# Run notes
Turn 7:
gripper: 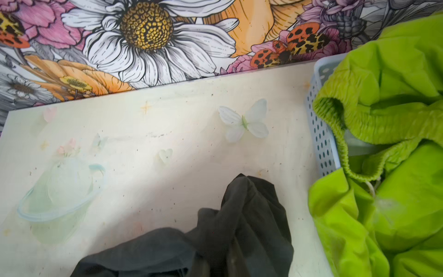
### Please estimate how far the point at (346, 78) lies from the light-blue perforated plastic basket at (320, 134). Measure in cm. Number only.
8.3

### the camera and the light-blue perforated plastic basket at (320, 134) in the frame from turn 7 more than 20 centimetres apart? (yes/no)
Yes.

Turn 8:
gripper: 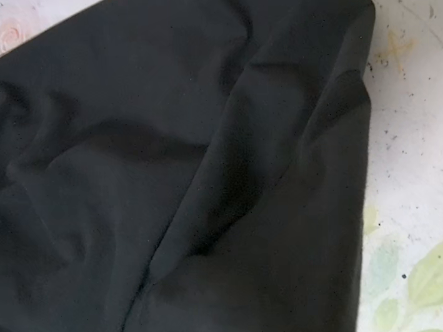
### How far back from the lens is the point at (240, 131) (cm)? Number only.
27.4

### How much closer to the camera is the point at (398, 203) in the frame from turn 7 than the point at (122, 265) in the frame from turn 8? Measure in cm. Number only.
11.5

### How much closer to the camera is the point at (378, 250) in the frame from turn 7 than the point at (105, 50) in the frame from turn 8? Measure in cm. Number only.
16.8

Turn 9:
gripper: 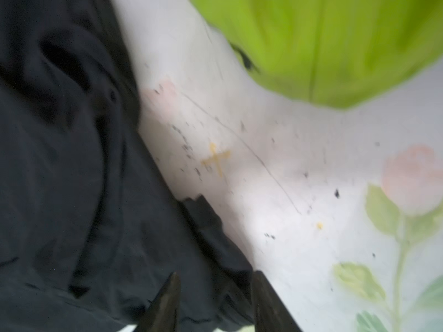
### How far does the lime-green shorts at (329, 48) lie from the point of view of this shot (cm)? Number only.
5.6

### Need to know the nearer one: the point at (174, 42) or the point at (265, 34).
point at (265, 34)

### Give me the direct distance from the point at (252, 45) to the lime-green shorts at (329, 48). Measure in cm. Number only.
2.3

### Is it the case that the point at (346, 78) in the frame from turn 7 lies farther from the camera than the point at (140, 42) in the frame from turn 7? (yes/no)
No.

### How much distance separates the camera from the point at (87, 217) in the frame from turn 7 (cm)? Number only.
35.8

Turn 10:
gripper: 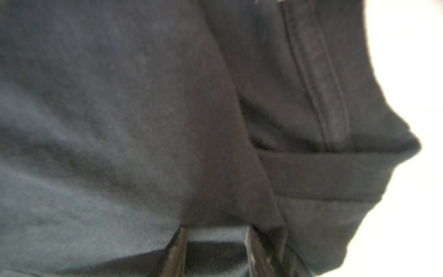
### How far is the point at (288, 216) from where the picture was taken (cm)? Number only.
8.2

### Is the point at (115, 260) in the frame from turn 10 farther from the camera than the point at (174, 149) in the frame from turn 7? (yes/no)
No.

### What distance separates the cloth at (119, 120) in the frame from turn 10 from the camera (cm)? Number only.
6.7

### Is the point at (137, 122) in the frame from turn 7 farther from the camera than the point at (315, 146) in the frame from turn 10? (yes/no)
Yes.

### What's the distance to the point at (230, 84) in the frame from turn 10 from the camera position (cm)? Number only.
6.3

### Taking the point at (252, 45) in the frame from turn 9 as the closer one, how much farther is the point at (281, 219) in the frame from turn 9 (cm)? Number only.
8.5

